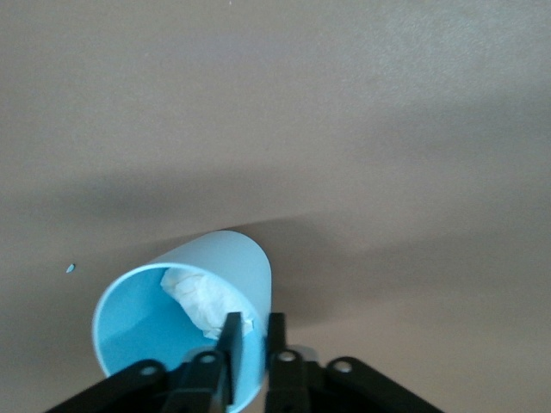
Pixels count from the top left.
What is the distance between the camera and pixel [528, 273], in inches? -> 8.2 inches
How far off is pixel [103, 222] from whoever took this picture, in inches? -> 8.3 inches
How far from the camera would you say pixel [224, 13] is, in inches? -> 7.0 inches
